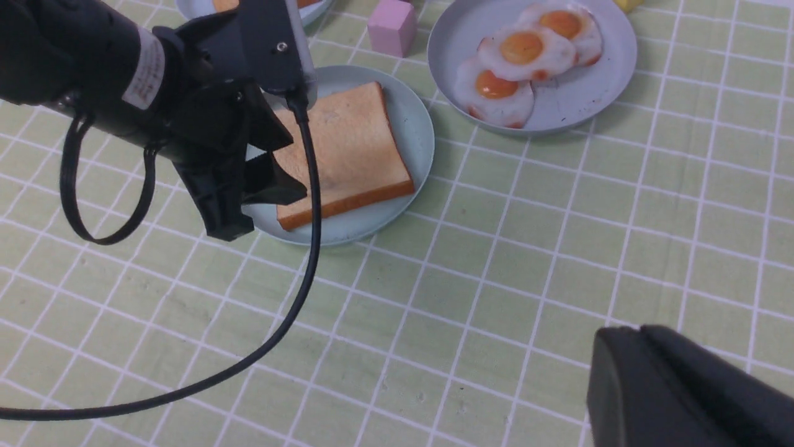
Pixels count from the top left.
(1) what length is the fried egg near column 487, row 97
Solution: 7.8cm.
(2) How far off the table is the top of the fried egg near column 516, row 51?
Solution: 2.2cm.
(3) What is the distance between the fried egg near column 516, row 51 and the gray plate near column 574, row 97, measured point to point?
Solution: 6.7cm.
